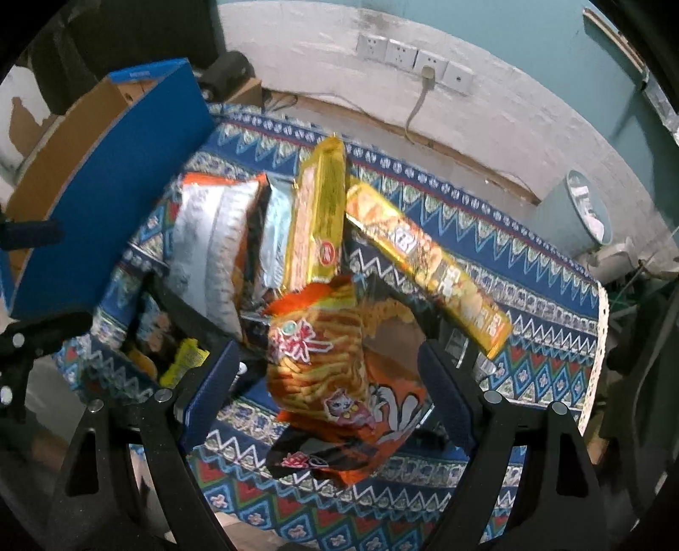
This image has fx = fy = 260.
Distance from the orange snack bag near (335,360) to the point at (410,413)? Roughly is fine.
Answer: ~7 cm
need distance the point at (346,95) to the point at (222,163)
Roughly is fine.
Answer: ~69 cm
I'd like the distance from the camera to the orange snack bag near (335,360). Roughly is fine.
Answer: ~13 cm
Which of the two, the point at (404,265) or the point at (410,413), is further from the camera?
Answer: the point at (404,265)
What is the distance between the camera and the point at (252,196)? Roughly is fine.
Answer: ~21 cm
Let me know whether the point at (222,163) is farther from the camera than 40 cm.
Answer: no
